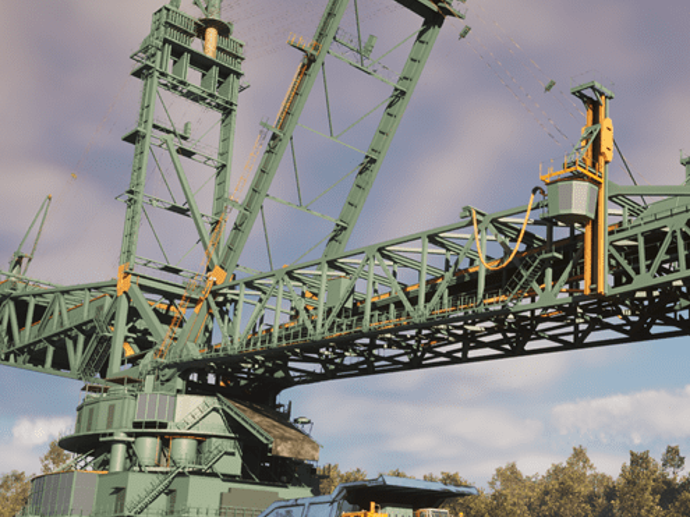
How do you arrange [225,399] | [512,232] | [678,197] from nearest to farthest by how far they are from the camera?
1. [678,197]
2. [512,232]
3. [225,399]

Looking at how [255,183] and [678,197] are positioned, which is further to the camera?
[255,183]

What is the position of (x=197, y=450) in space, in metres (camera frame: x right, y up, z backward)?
(-7.46, -9.89, -44.68)

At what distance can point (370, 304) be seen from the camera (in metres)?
35.9

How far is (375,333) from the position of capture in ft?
118

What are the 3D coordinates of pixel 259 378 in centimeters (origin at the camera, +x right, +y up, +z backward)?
(-467, -674, -4843)

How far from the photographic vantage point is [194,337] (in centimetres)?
4640

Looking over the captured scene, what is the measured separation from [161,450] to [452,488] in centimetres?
1770

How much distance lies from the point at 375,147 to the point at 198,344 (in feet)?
46.7

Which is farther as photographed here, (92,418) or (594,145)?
(92,418)

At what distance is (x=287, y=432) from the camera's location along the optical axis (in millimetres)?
45145

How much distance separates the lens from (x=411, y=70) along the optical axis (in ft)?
145

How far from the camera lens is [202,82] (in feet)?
180

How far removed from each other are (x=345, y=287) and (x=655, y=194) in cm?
1539

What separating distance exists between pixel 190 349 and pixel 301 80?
15508mm

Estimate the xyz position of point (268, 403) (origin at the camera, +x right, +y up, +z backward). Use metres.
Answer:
(-4.30, -8.34, -49.45)

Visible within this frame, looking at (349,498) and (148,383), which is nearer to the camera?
(349,498)

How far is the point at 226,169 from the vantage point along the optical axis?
5397 centimetres

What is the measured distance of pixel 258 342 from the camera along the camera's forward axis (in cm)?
4205

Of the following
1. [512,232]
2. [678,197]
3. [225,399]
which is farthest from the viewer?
[225,399]

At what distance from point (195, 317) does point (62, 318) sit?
10.2 m

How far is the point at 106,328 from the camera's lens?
50235mm

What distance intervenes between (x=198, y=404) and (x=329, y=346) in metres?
9.14
